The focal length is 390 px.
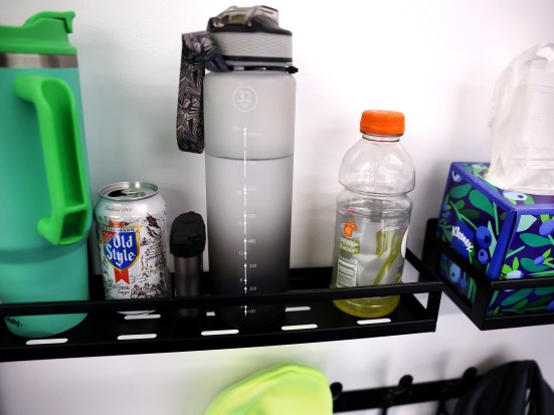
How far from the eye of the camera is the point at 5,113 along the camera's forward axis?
34 centimetres

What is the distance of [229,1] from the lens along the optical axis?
48cm

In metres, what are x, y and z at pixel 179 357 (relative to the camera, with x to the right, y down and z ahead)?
(-0.15, 0.23, 0.61)

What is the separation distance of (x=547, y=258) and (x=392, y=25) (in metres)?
0.36

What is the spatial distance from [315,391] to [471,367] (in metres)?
0.32

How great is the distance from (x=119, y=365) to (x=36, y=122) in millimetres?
405

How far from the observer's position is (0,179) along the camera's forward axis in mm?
358

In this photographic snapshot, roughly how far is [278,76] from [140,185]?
0.21 meters

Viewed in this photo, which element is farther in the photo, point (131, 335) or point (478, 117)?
point (478, 117)

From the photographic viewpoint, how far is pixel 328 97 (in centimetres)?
54

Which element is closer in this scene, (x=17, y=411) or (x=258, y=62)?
(x=258, y=62)

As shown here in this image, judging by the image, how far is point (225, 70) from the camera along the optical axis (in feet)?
1.29

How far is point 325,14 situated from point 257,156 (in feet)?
0.76

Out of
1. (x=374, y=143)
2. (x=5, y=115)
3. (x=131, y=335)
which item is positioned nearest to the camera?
(x=5, y=115)

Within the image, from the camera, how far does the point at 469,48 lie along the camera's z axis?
1.82ft

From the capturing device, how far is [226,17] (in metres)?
0.38

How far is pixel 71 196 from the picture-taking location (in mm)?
371

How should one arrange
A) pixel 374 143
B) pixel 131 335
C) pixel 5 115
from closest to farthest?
pixel 5 115
pixel 131 335
pixel 374 143

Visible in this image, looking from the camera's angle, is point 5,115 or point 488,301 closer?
point 5,115

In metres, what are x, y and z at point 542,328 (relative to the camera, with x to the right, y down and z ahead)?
(0.51, 0.23, 0.73)

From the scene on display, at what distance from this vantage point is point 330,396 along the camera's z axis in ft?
2.06

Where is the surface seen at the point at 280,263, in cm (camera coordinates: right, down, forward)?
(0, 7, 47)

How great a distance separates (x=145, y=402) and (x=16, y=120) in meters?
0.48
